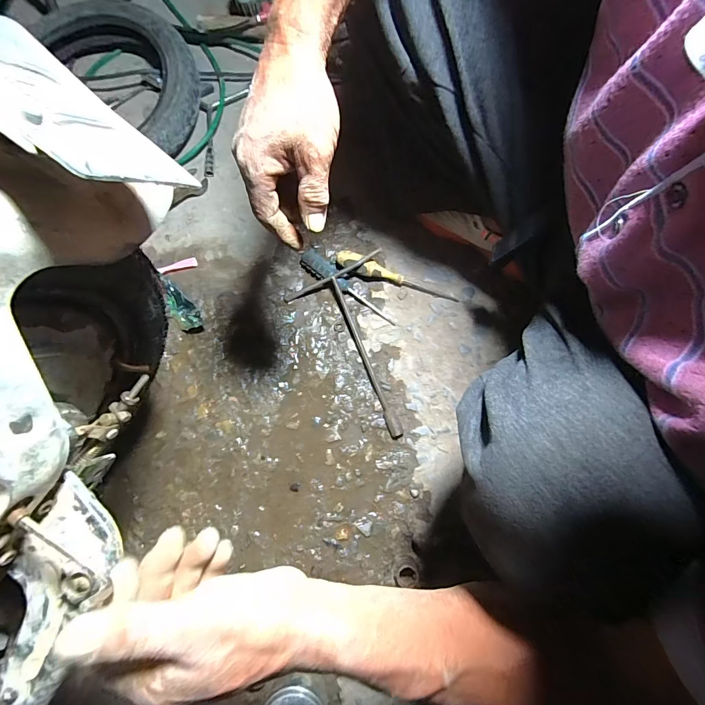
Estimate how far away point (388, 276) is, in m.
0.634
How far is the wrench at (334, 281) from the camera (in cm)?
61.3
